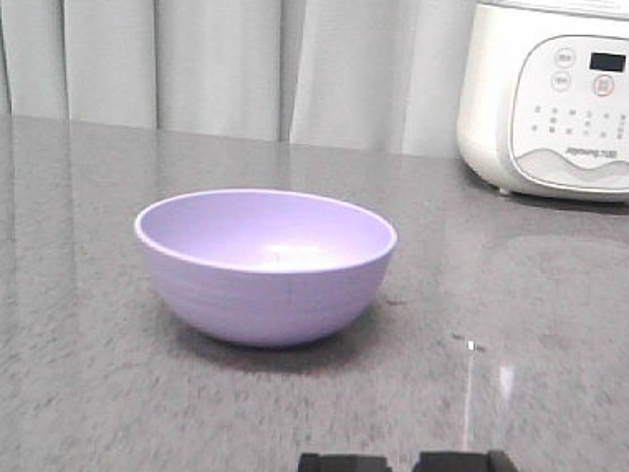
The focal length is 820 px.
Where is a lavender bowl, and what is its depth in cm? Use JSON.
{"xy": [278, 287], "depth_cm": 38.1}
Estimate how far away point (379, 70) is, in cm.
89.8
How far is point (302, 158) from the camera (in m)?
0.848
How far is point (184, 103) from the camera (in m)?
0.910
